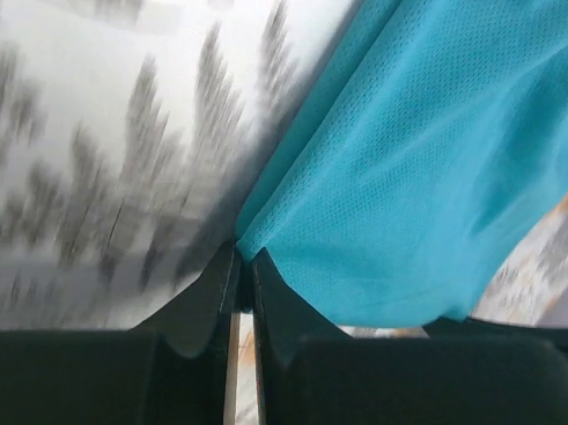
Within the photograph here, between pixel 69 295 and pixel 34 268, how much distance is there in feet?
0.049

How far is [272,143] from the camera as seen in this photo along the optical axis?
0.136 m

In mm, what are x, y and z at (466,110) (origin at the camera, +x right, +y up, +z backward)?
(66, 37, -169)

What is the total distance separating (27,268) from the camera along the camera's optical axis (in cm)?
10.5

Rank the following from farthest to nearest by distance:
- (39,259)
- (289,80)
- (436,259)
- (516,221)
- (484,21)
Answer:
(516,221), (436,259), (484,21), (289,80), (39,259)

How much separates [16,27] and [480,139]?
0.571 ft

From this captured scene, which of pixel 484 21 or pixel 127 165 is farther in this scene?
pixel 484 21

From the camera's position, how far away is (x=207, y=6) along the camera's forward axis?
9.9cm

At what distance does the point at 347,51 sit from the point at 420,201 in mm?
82

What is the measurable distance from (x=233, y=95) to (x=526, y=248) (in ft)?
1.229

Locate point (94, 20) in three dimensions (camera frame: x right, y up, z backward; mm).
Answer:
(-37, 38, -85)

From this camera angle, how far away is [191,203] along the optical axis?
0.129 m

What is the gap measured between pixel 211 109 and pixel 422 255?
0.139m

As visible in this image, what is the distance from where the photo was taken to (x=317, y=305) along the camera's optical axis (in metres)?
0.187

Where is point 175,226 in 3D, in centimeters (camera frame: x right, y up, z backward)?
(-3.2, -0.4, -13.0)

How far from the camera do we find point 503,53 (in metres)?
0.156

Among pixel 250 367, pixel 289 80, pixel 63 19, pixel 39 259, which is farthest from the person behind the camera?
pixel 289 80

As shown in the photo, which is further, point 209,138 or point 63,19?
point 209,138

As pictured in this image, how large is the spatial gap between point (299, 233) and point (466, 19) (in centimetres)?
8.8

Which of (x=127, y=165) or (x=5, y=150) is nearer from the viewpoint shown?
(x=5, y=150)

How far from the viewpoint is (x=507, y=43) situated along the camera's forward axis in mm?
155

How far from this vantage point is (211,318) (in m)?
0.084

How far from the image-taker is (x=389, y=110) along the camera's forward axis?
0.150 meters
